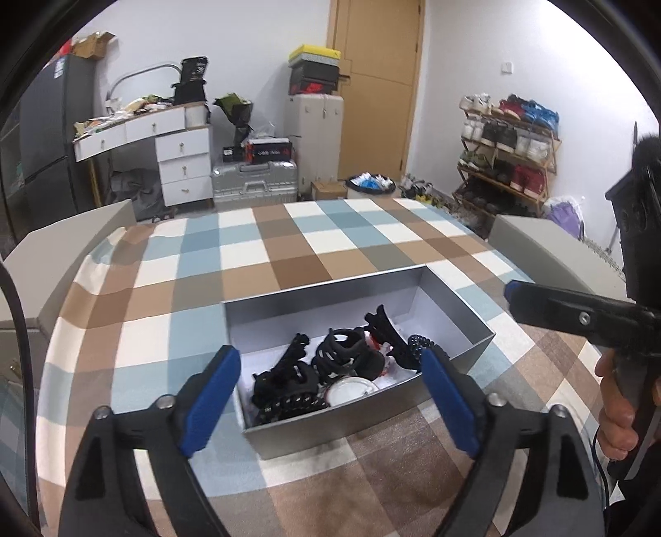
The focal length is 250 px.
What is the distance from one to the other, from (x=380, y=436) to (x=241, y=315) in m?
0.139

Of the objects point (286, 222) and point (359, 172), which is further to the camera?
point (359, 172)

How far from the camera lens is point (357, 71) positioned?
157.4 centimetres

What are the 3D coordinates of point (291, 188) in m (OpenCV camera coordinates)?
(-0.225, -0.529, 1.362)

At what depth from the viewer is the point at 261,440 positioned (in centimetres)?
11.4

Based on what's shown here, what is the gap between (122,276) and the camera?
272 millimetres

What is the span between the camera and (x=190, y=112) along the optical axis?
108.1 centimetres

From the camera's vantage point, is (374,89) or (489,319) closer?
(489,319)

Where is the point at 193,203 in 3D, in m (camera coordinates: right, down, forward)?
(-0.923, -0.530, 1.470)

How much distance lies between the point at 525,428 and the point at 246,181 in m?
1.427

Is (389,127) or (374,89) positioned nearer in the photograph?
(374,89)

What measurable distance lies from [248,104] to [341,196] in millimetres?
928

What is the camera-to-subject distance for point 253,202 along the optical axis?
52.23 inches

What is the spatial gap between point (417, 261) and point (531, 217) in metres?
1.394

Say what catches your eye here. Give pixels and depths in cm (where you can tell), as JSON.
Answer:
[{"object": "table", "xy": [264, 248], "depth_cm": 35.4}, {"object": "black spiral hair tie", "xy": [419, 343]}, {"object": "white drawer desk", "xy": [181, 157], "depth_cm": 120.7}, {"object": "shoe rack", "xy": [508, 153], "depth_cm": 105.6}, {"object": "grey open box", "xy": [450, 297], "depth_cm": 20.5}]

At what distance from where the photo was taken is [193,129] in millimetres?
1140

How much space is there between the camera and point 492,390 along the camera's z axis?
191 mm

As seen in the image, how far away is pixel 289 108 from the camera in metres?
1.423
